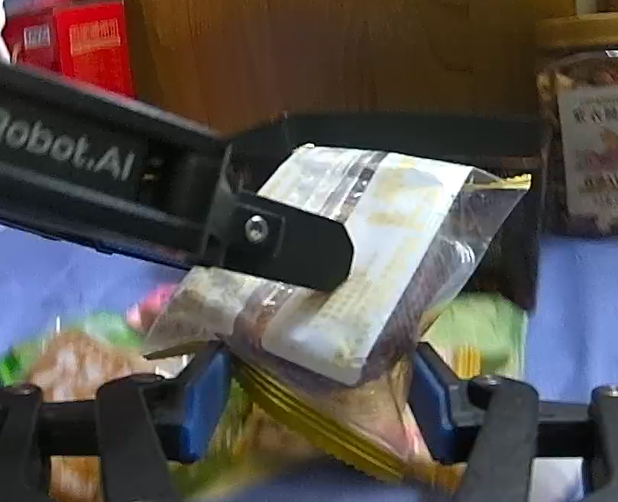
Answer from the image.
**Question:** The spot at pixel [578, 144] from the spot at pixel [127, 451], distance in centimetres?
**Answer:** Approximately 35.4 cm

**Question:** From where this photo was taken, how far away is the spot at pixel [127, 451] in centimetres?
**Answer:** Approximately 7.2 cm

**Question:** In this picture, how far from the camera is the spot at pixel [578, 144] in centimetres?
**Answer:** Approximately 34.4 cm

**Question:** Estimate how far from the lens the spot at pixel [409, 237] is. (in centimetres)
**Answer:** Approximately 13.7 cm

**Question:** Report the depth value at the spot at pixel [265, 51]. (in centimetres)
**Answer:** Approximately 49.3 cm

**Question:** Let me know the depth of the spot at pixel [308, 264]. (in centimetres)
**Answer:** Approximately 12.1 cm

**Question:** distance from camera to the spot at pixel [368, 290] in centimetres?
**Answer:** Approximately 12.8 cm

